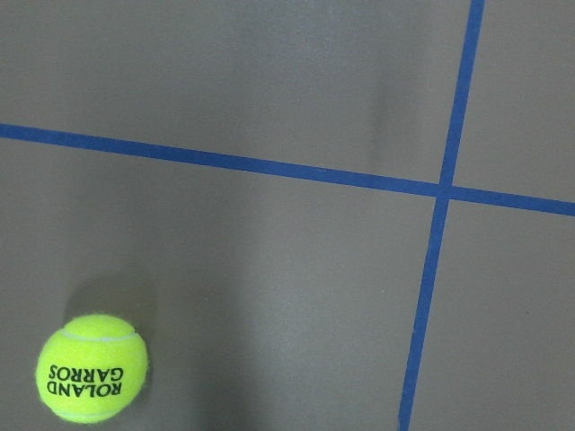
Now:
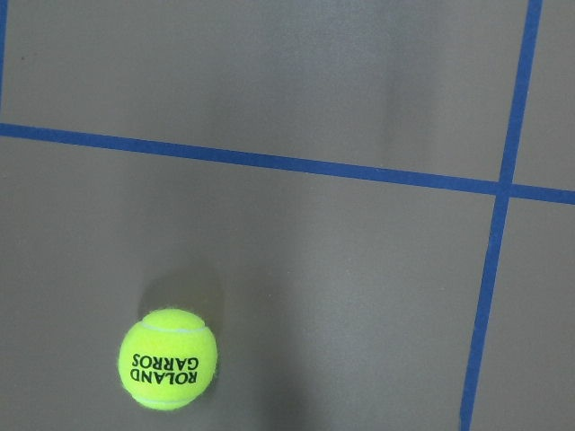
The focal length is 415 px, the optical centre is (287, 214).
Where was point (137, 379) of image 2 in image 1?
[54, 392]
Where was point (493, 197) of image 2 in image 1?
[434, 198]
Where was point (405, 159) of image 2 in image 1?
[347, 159]
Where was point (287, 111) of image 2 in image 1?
[225, 106]
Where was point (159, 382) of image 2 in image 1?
[78, 395]
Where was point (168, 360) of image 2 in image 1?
[88, 371]
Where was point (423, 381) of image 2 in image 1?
[363, 384]
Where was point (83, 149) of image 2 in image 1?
[0, 140]
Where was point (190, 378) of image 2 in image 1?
[114, 390]
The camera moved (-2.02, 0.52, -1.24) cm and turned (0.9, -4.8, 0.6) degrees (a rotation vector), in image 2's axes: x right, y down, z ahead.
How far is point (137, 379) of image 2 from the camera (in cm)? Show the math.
Match in image 1: (54, 392)
Lens distortion: small
With the camera's turn undone = (54, 392) rotated by (-0.9, 4.8, -0.6) degrees = (98, 394)
Shift in x = 98 − 137 = -39 px
Pixels from centre = 98 − 287 = -189 px
Depth = (focal length × move right − pixels from centre × move ahead) / shift = (415 × (-2.02) − (-189) × (-1.24)) / (-39) = (-838.3 − 234.36) / (-39) = -1072.66 / (-39) = 27.5 cm
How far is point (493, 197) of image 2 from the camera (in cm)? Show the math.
Match in image 1: (434, 198)
Lens distortion: small
With the camera's turn undone = (434, 198) rotated by (-0.9, 4.8, -0.6) degrees = (474, 202)
Shift in x = 474 − 493 = -19 px
Pixels from centre = 474 − 287 = 187 px
Depth = (focal length × move right − pixels from centre × move ahead) / shift = (415 × (-2.02) − 187 × (-1.24)) / (-19) = (-838.3 − (-231.88)) / (-19) = -606.42 / (-19) = 31.9 cm
